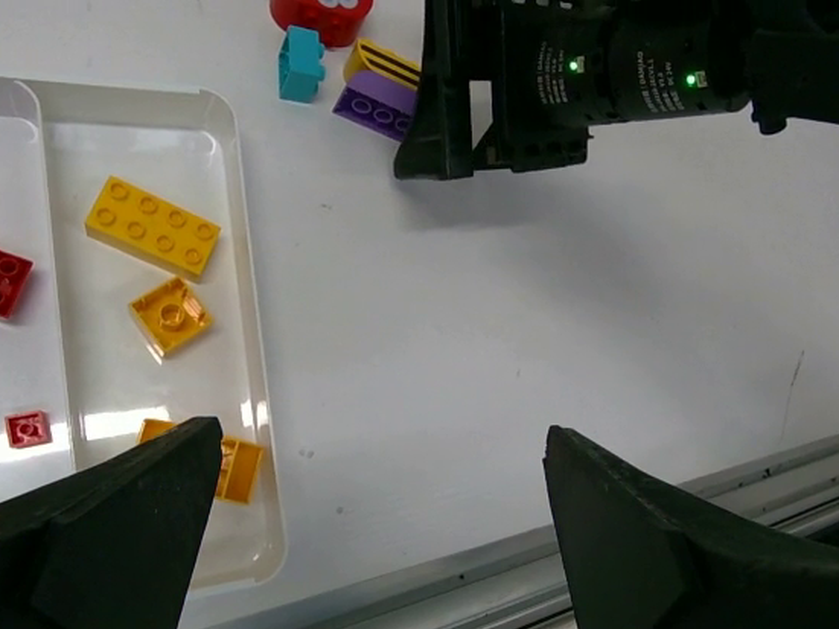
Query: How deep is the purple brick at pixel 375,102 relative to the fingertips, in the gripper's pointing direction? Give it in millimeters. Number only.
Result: 307
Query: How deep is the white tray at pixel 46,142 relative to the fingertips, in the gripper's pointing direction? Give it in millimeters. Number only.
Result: 220
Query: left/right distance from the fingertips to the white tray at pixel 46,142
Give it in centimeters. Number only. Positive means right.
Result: -19.3
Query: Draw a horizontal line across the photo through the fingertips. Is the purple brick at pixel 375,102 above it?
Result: yes
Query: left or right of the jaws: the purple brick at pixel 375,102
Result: left
